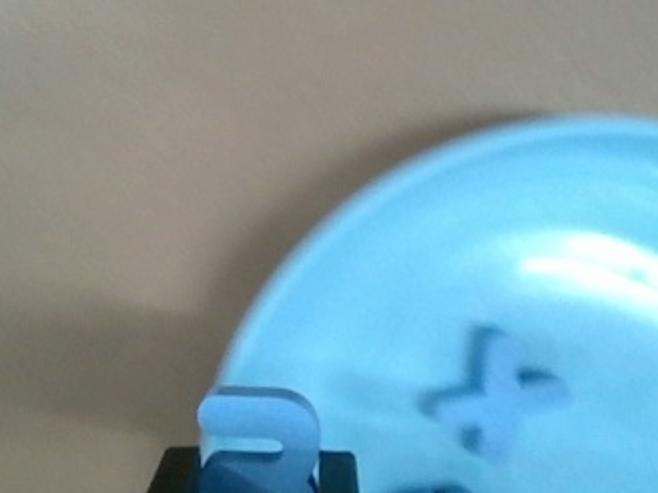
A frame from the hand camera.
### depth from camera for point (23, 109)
0.204 metres.

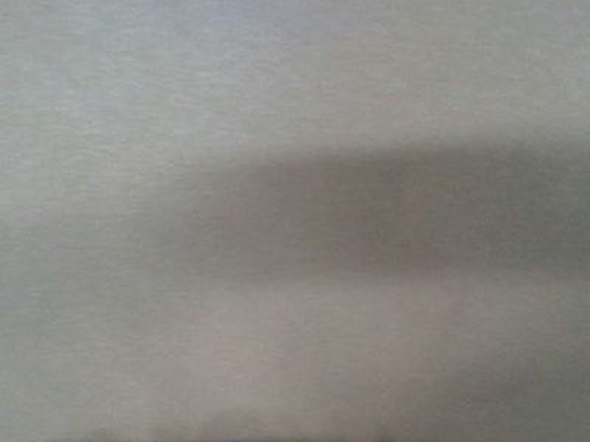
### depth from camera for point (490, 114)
0.127 metres.

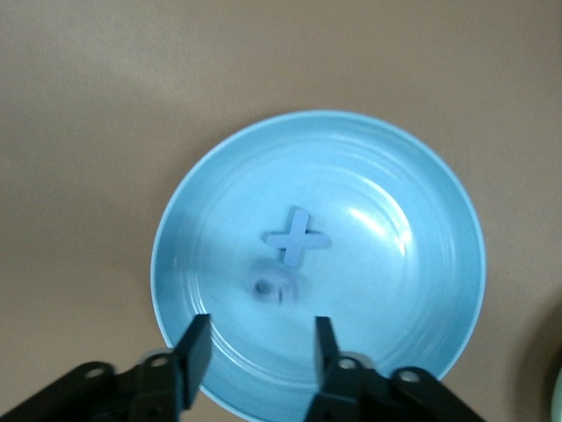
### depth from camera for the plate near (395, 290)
0.220 metres.

